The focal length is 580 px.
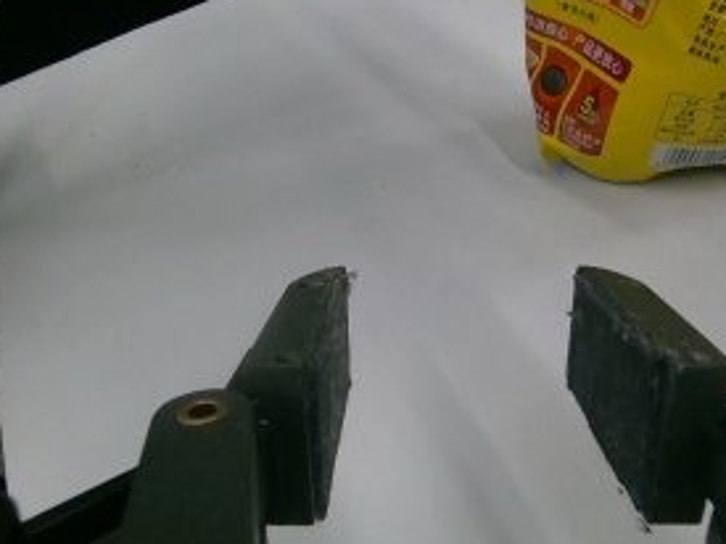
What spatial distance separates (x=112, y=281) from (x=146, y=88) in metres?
0.130

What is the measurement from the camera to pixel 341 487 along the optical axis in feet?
0.512

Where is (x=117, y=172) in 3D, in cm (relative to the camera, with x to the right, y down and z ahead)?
(-10.9, -4.4, 26.9)

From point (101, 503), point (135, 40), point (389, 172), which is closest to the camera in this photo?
point (101, 503)

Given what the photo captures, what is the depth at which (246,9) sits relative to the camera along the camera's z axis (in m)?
0.342

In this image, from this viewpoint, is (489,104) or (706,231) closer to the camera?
(706,231)

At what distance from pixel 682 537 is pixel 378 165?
0.166 m

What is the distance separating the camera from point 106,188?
0.263 metres

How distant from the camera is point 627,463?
0.253ft

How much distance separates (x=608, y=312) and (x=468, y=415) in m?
0.084

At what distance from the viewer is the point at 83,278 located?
231 mm

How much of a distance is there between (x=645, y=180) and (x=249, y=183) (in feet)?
0.509

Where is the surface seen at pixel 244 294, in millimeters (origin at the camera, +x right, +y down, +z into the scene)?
(-41, 8, 208)

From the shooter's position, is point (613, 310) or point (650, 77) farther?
point (650, 77)

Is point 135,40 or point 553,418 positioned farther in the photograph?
point 135,40

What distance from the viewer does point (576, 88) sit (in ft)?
0.583

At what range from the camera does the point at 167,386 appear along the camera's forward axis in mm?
190

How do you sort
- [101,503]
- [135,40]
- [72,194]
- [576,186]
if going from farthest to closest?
[135,40], [72,194], [576,186], [101,503]

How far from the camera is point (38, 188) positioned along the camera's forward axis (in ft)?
0.901

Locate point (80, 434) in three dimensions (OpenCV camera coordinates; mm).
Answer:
(-88, 51, 187)

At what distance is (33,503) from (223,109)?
0.600ft

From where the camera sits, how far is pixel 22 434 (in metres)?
0.192

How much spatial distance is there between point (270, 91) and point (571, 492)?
225mm
